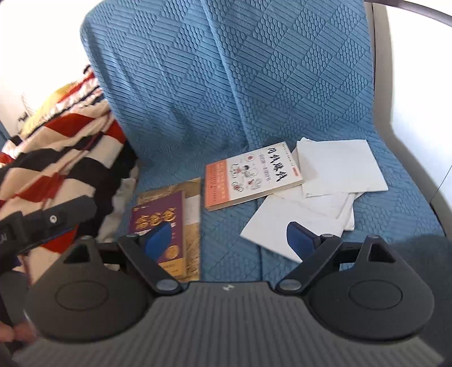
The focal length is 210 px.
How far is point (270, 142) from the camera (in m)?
0.52
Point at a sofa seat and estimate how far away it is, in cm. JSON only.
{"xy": [226, 254], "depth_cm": 35.9}
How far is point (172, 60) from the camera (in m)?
0.43
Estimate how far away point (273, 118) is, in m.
0.48
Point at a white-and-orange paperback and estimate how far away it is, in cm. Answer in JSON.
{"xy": [251, 176], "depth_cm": 46.6}
